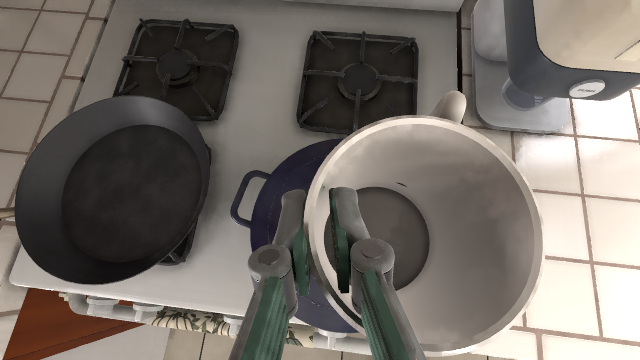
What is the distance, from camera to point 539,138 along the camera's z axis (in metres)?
0.530

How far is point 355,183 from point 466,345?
121 mm

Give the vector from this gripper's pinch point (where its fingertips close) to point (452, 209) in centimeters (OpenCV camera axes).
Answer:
(7.9, -0.4, 4.0)

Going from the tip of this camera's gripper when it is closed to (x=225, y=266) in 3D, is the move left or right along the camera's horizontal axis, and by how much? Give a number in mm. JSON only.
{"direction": "left", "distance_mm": 159}

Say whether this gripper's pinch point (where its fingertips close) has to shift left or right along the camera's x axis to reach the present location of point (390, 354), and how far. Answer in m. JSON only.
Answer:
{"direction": "right", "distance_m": 0.017}

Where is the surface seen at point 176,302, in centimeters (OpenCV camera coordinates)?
(-23.4, 20.0, 47.2)

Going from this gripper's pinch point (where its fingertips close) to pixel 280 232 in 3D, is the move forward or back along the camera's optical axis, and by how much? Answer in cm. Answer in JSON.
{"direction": "back", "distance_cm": 2.1}

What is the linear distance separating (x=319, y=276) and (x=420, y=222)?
0.139 m

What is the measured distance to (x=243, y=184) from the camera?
0.397m

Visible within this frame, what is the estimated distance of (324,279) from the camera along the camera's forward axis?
108 mm

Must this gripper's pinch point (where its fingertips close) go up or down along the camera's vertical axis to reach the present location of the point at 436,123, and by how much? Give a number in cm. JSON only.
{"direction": "up", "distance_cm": 4.5}

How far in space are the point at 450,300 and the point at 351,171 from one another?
8.3cm

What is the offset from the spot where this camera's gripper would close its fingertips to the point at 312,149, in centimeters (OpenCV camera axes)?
(-1.1, -6.3, 25.5)

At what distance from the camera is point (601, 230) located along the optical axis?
1.583ft

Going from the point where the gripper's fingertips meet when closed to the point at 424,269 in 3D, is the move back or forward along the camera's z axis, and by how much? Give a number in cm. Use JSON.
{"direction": "forward", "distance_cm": 7.5}

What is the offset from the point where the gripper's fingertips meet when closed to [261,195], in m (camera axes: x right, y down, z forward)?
(-0.076, -0.001, 0.242)

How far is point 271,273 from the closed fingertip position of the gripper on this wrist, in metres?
0.045

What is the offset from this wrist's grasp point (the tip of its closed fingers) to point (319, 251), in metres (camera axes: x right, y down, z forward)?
(-0.001, 0.010, -0.005)

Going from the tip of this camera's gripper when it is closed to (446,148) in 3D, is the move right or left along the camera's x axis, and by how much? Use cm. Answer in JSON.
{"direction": "right", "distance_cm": 5.9}

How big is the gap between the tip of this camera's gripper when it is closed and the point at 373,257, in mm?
43
